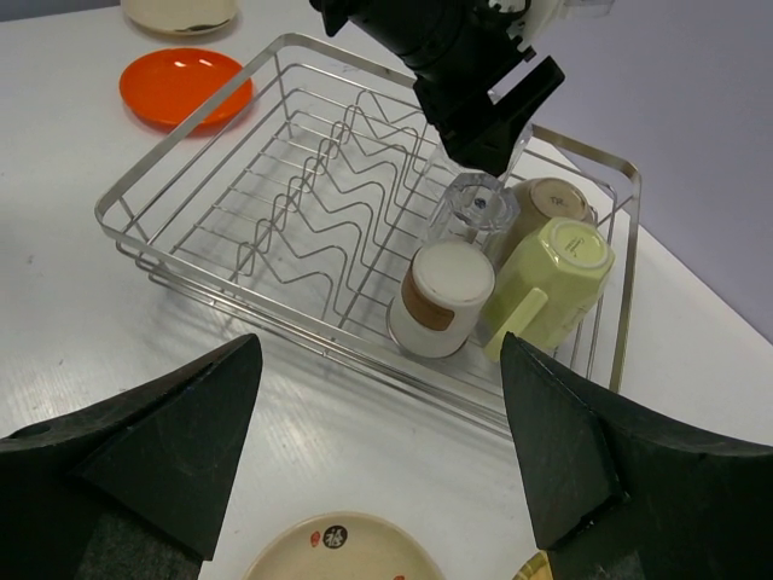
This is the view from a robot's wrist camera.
**A point one quarter of the way from the pale-green mug at (558, 266) toward the zigzag dividers at (326, 199) lies on which side of the pale-green mug at (558, 266), right or left?**
left

**A pointer held at the pale-green mug at (558, 266) should indicate the zigzag dividers at (326, 199). Which way in the image does it aim horizontally, right or left?**
left

